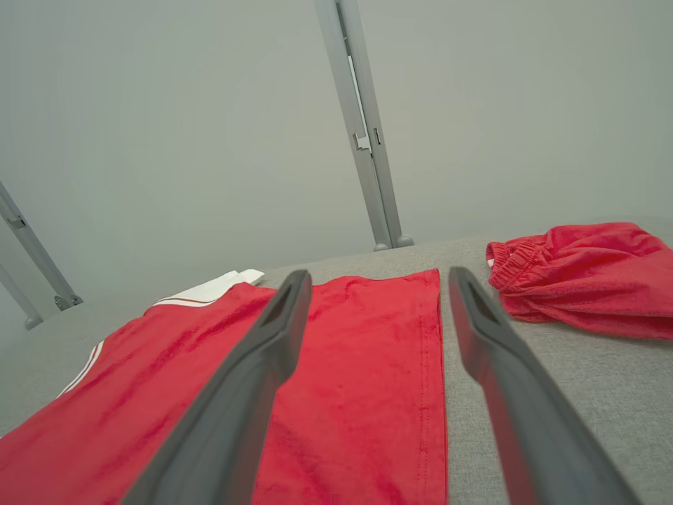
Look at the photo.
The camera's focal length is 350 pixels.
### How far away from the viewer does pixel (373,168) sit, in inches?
Approximately 29.2 in.

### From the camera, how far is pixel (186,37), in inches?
Approximately 27.4 in.

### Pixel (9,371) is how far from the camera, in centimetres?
Approximately 48.9 cm.

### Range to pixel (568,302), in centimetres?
Approximately 26.1 cm.

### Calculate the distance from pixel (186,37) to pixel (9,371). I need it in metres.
Approximately 0.641 m.

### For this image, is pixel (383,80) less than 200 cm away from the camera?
Yes.

